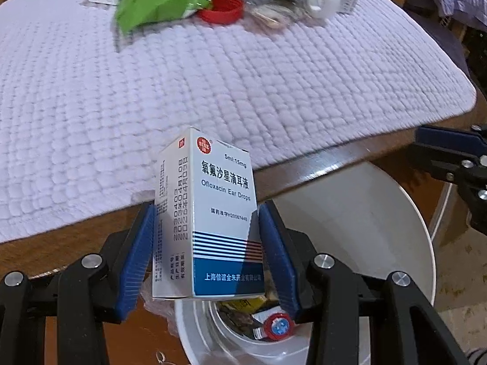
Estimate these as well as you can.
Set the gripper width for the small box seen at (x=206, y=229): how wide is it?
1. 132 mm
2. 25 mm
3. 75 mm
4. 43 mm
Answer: 4.
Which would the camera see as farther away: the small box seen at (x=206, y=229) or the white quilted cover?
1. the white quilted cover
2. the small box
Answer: 1.
